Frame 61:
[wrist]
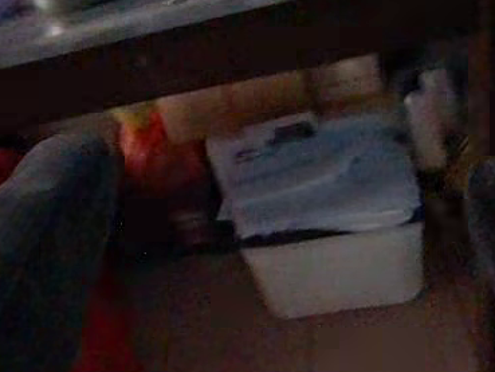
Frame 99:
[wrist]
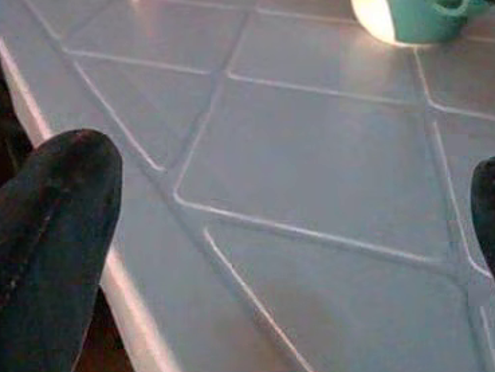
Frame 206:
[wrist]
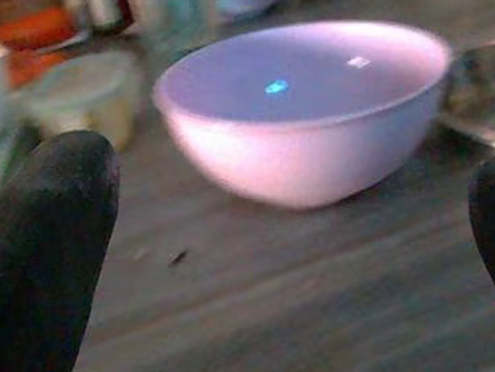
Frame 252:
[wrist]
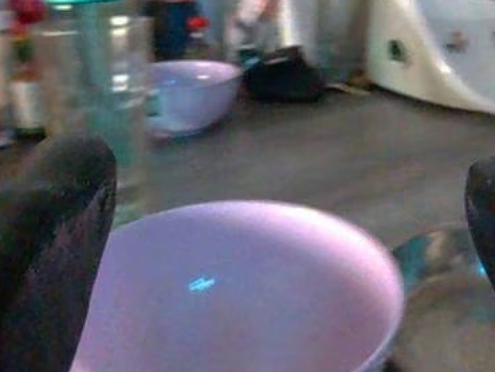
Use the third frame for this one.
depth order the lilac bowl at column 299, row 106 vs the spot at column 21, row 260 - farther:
lilac bowl at column 299, row 106
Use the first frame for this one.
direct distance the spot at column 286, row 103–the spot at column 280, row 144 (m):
0.08
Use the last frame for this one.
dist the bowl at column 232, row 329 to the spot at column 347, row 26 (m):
0.60
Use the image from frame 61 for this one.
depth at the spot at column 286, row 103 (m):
1.06
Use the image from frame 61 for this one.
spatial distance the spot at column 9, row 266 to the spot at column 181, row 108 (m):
1.04
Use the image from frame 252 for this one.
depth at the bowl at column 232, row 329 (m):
0.27
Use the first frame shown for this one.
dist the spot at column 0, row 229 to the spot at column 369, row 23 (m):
0.46
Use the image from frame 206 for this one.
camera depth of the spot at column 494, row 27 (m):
0.47
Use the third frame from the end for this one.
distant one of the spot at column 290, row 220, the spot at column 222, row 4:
spot at column 222, row 4
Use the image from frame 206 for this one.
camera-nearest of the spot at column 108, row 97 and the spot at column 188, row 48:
spot at column 108, row 97
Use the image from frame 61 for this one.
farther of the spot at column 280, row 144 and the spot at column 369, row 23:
spot at column 280, row 144
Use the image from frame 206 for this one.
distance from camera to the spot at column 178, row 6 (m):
0.44
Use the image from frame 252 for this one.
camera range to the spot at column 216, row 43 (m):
0.73
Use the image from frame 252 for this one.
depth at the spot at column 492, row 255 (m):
0.09
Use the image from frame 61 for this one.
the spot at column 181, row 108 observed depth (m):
1.09
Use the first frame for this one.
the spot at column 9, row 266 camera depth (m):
0.06
